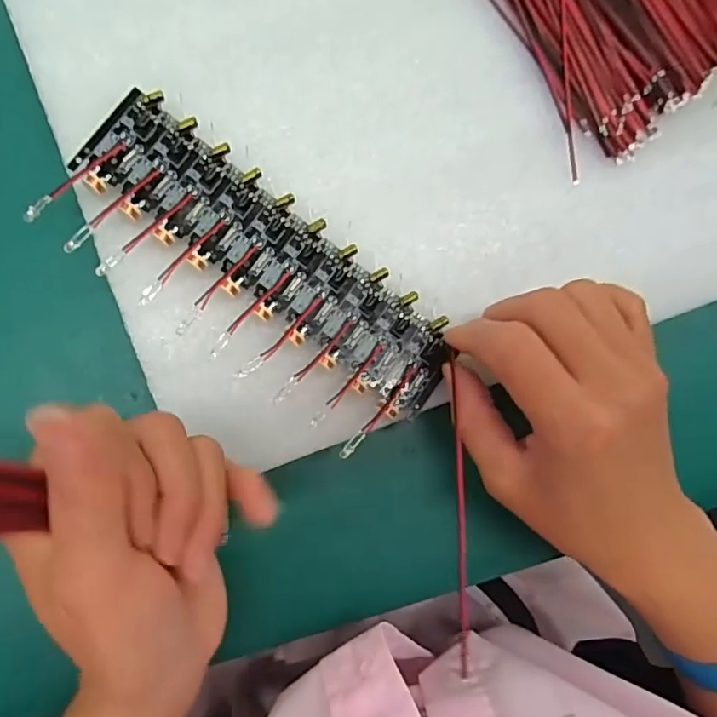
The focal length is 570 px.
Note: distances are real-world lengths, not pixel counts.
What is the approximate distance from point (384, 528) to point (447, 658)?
0.191 feet

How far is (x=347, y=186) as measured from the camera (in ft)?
0.783

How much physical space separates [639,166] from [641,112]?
21 mm

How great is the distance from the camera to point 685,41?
265 millimetres

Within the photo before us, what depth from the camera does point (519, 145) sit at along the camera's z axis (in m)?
0.258

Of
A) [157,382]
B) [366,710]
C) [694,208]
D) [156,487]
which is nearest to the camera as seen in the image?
[156,487]

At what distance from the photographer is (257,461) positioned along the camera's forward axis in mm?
217

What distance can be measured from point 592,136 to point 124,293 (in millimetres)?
204

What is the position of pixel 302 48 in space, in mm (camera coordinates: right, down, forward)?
(-26, -125, 243)

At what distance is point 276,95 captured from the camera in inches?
9.27

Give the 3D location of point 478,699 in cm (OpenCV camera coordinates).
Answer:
(4.2, 12.4, 20.3)

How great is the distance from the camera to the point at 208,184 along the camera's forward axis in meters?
0.221

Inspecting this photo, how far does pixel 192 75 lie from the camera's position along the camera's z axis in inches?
8.83

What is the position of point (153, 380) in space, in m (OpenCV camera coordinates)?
(-0.082, 0.009, 0.212)

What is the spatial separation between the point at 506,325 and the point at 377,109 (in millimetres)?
109

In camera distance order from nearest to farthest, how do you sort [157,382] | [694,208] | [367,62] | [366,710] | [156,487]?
[156,487] → [366,710] → [157,382] → [367,62] → [694,208]

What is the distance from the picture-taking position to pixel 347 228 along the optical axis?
23.5cm

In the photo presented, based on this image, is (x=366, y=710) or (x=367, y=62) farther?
(x=367, y=62)

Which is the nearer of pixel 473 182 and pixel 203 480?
pixel 203 480

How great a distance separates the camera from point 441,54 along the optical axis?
0.255 m

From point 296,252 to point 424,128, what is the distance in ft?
0.248

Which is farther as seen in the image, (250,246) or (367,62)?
(367,62)

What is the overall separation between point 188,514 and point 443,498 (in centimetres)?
12.5
